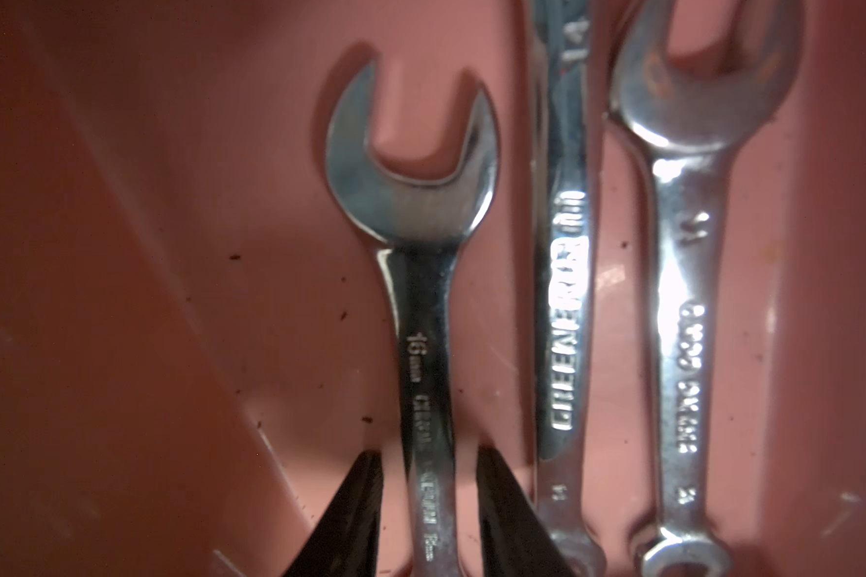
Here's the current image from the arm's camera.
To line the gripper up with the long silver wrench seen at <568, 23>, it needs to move 21 millimetres to the right.
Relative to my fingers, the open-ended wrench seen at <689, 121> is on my right.
